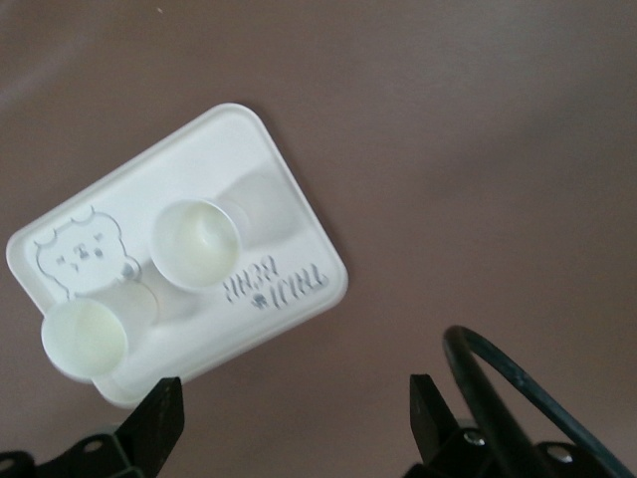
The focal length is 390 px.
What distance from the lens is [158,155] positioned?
37.3 centimetres

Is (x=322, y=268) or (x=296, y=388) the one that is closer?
(x=322, y=268)

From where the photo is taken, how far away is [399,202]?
0.376 metres

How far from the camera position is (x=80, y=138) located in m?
0.376

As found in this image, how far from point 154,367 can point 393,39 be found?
41.4 centimetres

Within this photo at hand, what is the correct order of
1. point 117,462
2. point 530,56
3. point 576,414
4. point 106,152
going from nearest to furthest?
point 117,462
point 530,56
point 106,152
point 576,414

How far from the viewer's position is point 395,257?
38.7 cm

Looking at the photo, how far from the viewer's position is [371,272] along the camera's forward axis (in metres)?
0.392

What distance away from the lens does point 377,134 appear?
0.363 meters

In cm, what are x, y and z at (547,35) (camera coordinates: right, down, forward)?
(20.2, -18.2, 33.9)

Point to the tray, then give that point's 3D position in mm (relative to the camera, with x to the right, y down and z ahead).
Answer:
[240,149], at (-77, -87, 369)

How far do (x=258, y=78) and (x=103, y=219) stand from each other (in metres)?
0.212

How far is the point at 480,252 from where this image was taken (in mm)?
382

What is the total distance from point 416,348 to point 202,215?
10.05 inches

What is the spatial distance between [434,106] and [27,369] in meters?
0.522

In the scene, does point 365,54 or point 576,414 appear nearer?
point 365,54

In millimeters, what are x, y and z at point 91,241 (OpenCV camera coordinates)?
(-238, 1, 396)

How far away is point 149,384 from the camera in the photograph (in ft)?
1.401
